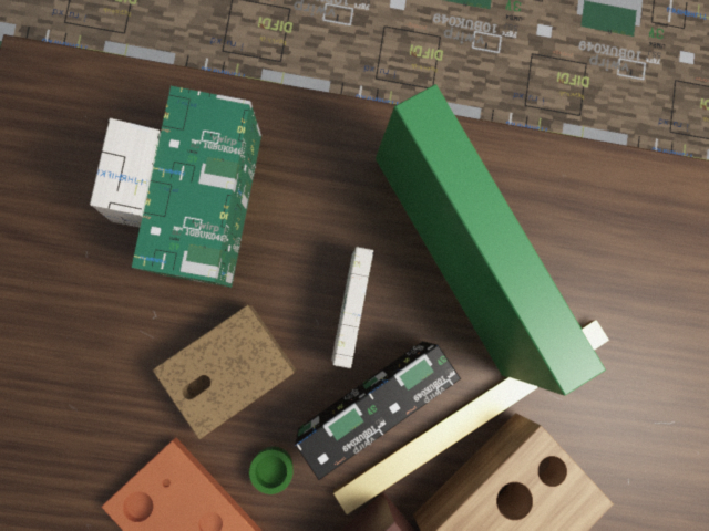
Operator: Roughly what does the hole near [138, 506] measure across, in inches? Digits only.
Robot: 0.8
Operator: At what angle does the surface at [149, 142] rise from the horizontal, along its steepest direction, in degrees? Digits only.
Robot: 12
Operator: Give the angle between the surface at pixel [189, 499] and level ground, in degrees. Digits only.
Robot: 0
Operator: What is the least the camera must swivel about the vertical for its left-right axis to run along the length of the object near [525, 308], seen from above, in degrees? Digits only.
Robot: 60
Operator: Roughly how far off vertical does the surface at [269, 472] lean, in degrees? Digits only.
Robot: 90
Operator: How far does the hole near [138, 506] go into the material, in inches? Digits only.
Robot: 0.3
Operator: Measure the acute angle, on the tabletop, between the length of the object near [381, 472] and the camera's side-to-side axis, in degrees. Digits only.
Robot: 32
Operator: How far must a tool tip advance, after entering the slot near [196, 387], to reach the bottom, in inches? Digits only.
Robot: 0.6
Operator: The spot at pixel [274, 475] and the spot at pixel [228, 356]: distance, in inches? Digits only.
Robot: 3.8
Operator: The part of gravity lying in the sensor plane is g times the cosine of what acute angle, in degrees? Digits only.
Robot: 84
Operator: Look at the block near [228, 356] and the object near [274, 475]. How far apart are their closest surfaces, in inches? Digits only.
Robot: 1.4
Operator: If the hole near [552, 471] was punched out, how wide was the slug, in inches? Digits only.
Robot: 0.8
